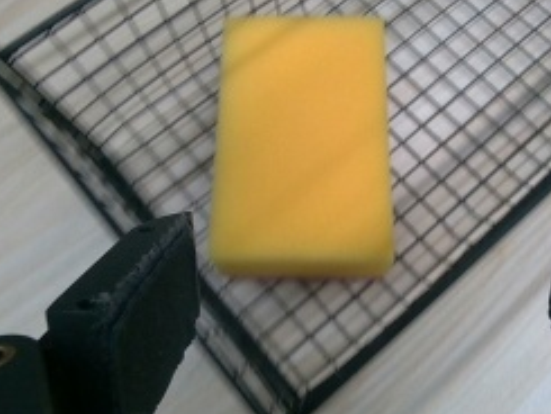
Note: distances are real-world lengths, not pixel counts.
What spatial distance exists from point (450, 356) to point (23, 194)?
201 millimetres

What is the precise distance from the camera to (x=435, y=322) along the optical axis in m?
0.197

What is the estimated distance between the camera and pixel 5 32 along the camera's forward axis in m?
0.262

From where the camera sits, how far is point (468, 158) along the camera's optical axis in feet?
0.708

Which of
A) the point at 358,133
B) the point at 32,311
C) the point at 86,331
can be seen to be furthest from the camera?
the point at 32,311

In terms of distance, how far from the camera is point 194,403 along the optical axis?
19.9 cm

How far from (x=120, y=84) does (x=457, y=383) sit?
0.670ft

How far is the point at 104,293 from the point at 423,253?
6.41 inches

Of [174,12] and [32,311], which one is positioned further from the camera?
[174,12]

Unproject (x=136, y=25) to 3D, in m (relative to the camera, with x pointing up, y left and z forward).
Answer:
(0.091, 0.069, 0.253)

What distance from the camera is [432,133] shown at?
220mm

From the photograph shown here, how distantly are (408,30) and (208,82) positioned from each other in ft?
0.336

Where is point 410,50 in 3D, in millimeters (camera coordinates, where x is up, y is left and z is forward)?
(77, -67, 235)

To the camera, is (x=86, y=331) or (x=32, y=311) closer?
(x=86, y=331)

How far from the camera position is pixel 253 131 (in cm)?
19.2

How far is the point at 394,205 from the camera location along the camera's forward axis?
0.213 metres

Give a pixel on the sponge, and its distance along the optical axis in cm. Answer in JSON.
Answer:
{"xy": [304, 142], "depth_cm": 18.8}

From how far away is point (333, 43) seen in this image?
20.0 cm
